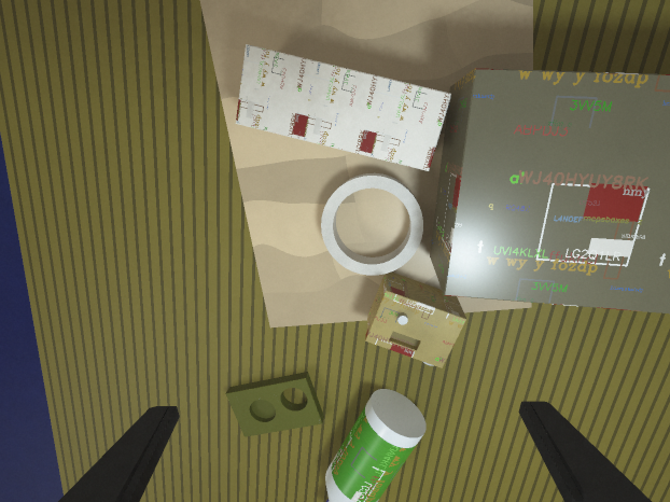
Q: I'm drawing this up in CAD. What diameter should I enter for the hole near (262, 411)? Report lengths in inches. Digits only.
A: 1.3
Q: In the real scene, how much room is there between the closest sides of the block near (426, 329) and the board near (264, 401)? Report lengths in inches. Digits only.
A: 4.1
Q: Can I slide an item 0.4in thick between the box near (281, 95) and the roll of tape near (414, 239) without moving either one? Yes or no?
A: Yes
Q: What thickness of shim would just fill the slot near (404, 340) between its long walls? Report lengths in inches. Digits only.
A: 0.4
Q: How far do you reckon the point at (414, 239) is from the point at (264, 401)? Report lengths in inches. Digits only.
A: 10.8
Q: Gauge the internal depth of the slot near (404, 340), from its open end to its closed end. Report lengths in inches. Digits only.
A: 0.3
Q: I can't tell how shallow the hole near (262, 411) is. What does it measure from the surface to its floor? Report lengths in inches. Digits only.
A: 0.3
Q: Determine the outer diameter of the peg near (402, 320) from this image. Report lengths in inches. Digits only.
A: 0.4
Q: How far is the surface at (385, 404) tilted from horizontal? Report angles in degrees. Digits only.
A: 90
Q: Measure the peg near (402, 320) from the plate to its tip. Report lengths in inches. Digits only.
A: 0.3
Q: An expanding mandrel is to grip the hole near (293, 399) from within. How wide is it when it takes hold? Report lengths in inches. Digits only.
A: 1.3
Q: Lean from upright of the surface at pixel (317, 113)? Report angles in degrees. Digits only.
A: 90
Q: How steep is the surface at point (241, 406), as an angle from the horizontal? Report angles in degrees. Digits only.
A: 0
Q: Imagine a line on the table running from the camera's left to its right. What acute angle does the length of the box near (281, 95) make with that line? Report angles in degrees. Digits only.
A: 13
